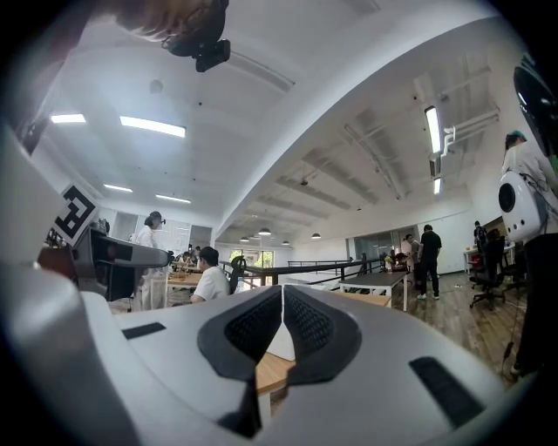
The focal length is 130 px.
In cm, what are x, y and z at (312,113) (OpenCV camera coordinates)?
(26.7, -95.1, 96.5)

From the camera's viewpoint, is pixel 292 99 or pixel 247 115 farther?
pixel 247 115

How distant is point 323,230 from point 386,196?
144.84 inches

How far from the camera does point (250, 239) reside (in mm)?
6982

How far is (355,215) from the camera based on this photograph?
6.16 meters

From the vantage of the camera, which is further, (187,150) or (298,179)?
(298,179)

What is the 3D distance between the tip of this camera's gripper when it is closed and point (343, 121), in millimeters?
1264

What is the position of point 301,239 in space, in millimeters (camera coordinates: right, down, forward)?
(1124, 1200, 7784)

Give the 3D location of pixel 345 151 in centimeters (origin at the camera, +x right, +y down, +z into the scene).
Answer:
(160.8, -176.2, 293.2)

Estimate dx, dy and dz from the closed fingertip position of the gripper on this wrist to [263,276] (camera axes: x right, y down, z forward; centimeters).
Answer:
(-19.7, 56.1, 124.1)

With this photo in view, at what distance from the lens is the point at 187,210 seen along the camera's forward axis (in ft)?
15.61

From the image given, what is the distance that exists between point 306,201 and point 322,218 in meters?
1.94

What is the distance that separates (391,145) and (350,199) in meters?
3.44

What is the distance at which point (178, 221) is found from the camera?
4.48 m

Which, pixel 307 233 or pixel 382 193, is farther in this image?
pixel 307 233

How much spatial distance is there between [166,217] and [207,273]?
5.16 meters

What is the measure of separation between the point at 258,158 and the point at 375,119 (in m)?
2.41

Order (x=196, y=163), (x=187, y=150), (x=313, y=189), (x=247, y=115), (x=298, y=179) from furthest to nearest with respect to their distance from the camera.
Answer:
(x=313, y=189)
(x=298, y=179)
(x=196, y=163)
(x=187, y=150)
(x=247, y=115)

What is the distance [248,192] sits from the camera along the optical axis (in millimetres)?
2063

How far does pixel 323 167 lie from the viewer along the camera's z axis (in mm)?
3533

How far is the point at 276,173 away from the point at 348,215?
596.6cm

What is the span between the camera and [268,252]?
706.2 centimetres

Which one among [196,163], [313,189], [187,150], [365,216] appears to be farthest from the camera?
[365,216]

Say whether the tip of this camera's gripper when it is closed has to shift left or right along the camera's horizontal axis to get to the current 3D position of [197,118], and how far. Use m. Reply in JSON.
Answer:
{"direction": "left", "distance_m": 1.750}

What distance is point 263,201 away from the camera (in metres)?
5.50

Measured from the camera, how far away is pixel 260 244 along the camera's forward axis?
7.00 meters

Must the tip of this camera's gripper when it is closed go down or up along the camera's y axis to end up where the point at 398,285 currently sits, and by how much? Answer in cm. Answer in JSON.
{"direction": "down", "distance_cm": 209.0}
